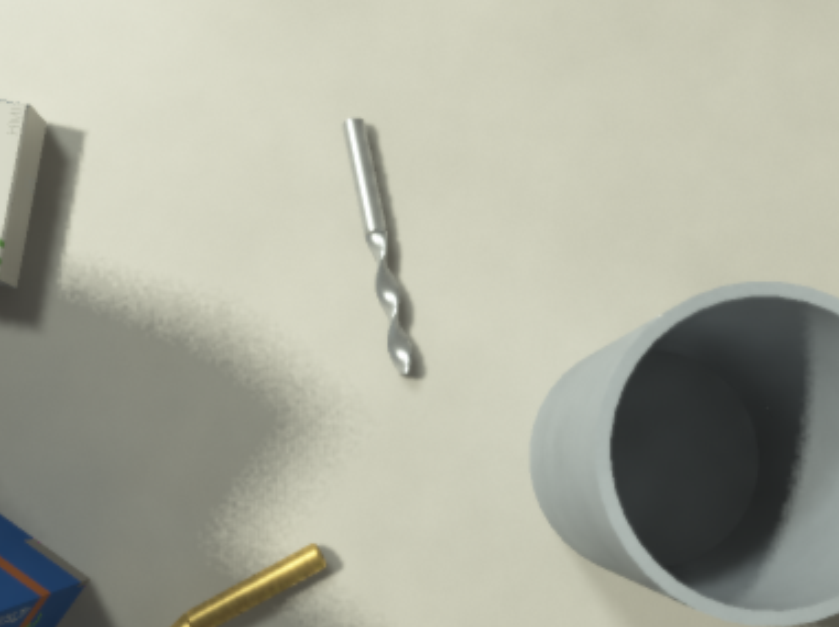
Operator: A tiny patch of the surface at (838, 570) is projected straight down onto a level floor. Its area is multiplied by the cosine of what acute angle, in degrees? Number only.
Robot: 90
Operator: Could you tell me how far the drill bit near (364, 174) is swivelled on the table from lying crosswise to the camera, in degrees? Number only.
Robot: 78
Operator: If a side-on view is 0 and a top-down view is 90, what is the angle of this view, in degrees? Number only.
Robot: 82
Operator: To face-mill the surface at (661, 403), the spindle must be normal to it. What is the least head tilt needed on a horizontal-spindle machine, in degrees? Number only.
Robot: 90
